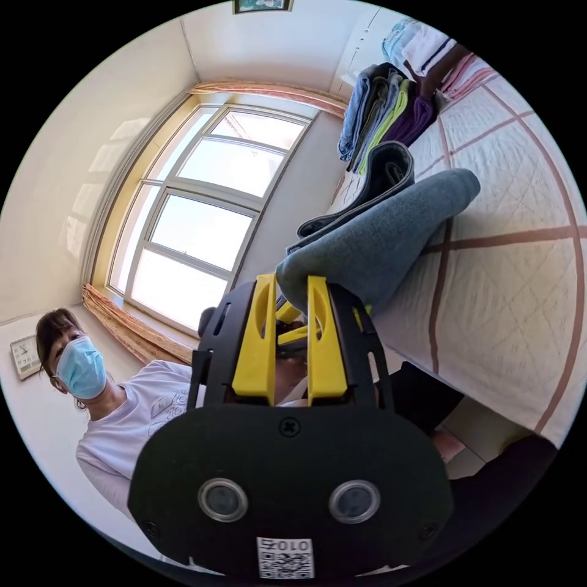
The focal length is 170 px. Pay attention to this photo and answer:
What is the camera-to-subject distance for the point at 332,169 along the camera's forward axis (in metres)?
1.262

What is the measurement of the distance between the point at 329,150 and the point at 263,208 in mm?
886

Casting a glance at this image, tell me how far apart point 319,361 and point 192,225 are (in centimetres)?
173.5

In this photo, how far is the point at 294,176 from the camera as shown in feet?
4.286

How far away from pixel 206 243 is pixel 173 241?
360 mm

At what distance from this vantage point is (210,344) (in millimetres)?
73

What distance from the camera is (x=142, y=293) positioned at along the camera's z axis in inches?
53.21

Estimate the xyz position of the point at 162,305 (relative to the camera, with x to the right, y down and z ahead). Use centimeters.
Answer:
(-126.9, 5.8, 139.3)

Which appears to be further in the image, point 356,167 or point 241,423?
point 356,167

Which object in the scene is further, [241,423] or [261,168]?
[261,168]

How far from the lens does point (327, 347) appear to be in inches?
2.91

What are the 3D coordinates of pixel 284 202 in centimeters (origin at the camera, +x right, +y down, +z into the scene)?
(-6.3, -83.6, 133.4)

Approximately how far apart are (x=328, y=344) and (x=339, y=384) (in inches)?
0.75

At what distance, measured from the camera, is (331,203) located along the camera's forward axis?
1.285m

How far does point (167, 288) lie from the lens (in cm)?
138.6

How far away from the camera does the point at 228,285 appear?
4.504ft

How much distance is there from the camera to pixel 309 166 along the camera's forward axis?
128.4 cm

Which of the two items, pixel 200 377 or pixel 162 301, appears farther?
pixel 162 301

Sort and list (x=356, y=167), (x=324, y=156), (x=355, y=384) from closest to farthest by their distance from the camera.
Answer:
(x=355, y=384), (x=356, y=167), (x=324, y=156)

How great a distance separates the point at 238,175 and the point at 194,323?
1459 millimetres

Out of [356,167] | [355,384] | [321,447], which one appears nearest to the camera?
[321,447]

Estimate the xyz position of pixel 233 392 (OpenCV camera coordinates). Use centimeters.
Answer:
(-2.4, 3.8, 6.1)

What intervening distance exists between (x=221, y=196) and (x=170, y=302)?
110.5cm
